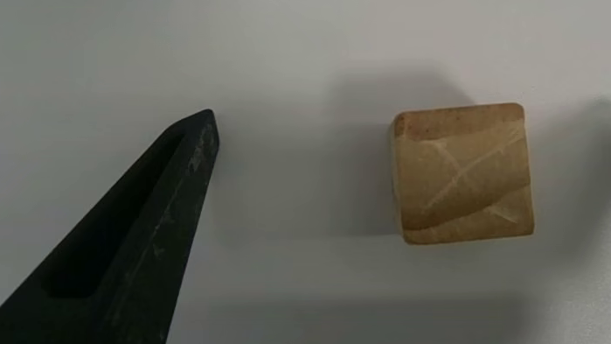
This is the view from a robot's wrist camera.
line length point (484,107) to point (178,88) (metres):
0.075
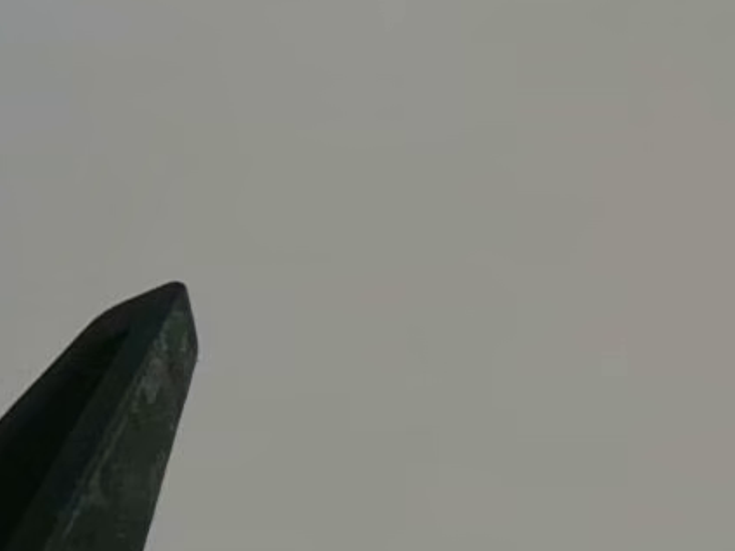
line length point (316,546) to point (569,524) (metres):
0.073
